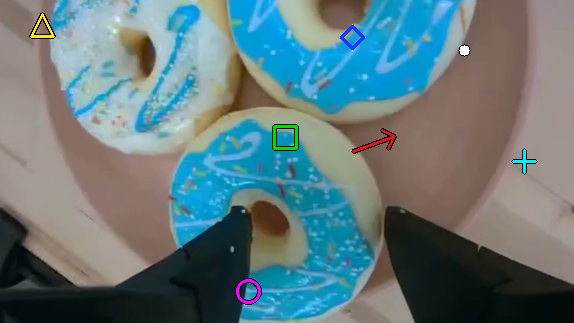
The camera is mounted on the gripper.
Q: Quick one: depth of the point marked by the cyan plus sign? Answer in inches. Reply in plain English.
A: The depth is 5.0 inches.
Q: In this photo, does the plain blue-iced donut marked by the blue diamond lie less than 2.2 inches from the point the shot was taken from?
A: No.
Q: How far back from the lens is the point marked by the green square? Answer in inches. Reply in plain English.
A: The depth is 4.1 inches.
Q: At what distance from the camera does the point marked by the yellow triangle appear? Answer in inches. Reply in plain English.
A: The depth is 5.5 inches.
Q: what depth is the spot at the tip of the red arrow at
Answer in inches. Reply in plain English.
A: Around 5.0 inches.
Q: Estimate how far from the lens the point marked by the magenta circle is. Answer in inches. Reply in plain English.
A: Roughly 4.4 inches from the viewpoint.
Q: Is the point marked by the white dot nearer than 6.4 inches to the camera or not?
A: Yes.
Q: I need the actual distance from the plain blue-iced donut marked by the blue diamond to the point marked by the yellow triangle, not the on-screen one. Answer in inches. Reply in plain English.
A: Roughly 5.4 inches in a straight line.
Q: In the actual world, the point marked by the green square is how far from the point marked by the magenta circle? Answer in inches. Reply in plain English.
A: approx 2.2 inches
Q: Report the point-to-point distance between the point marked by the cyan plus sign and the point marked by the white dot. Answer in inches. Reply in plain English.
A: Roughly 2.1 inches in a straight line.
